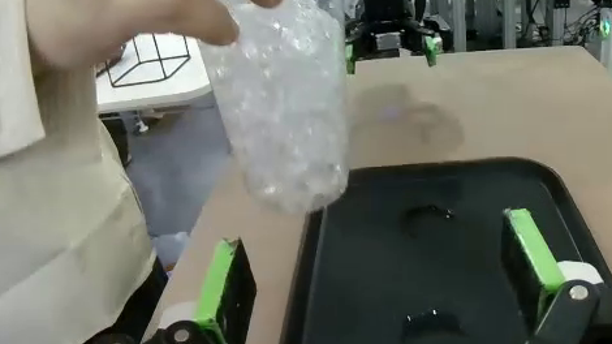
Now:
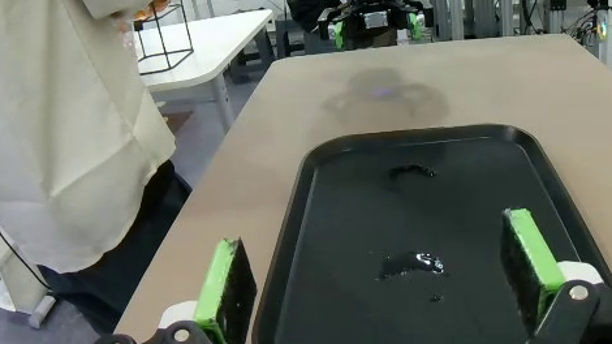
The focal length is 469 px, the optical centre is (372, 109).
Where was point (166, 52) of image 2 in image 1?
[160, 58]
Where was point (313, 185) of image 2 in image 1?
[323, 227]
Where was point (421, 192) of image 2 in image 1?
[439, 237]
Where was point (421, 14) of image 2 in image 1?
[437, 37]
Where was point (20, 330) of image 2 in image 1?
hidden
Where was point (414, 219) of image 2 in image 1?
[433, 271]
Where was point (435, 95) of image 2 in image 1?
[448, 119]
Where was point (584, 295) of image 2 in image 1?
on the gripper
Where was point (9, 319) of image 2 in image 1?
hidden
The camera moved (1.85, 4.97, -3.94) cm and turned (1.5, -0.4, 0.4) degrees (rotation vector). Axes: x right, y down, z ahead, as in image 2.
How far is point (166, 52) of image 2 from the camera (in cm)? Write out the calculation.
In image 1: (160, 58)
Lens distortion: too large to triangulate
Depth ≈ 96.6 cm
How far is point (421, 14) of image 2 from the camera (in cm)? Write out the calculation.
In image 1: (437, 37)
Lens distortion: small
Without the rotation = (437, 37) rotated by (-1.5, 0.4, -0.4) degrees = (440, 49)
Parallax in y = 49 - 14 = 35 px
Pixels from centre = 49 - 109 = -60 px
Depth = (focal length × move down - pixels from centre × move ahead) / parallax = (469 × 4.97 - (-60) × (-3.94)) / 35 = (2330.93 - 236.4) / 35 = 2094.53 / 35 = 59.8 cm
